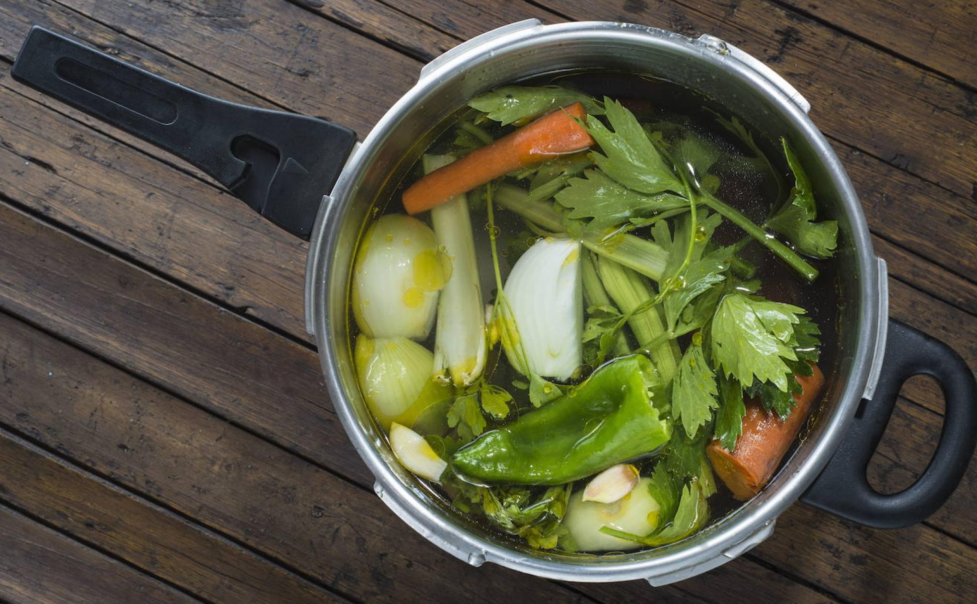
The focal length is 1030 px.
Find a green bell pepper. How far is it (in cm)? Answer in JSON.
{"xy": [575, 431], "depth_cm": 53.6}
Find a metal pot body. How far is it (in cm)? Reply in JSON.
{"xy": [614, 55], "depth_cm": 53.4}
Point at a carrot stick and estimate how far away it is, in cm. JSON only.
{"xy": [502, 157], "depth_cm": 54.6}
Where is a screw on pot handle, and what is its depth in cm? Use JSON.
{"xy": [198, 126], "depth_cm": 49.2}
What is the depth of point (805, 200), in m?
0.517
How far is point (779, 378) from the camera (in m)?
0.498
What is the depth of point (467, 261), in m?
0.552
